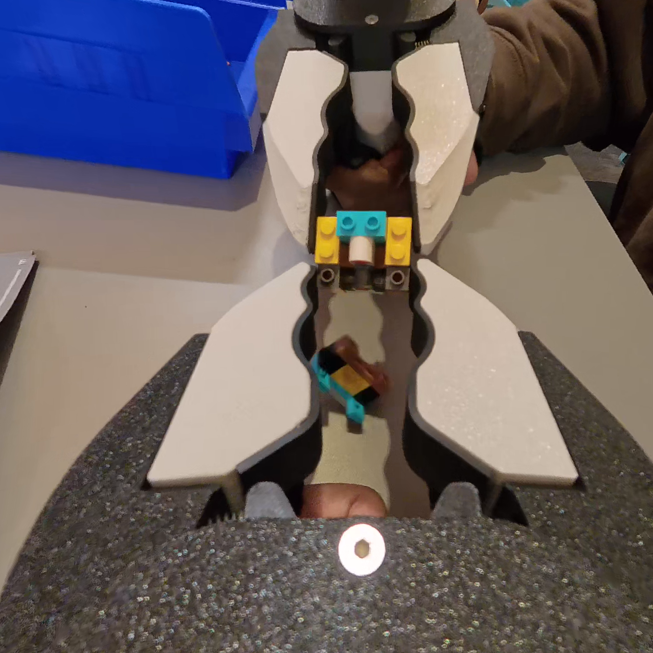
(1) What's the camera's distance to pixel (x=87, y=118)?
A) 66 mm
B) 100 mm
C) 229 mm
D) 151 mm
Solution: C
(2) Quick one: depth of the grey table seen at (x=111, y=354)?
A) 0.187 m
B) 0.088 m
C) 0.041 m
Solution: A
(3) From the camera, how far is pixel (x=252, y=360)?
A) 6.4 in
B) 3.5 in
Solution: B
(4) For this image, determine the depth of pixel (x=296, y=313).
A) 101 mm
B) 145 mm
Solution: A
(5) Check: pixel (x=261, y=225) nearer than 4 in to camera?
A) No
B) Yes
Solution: A
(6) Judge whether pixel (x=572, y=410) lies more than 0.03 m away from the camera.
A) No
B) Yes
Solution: B
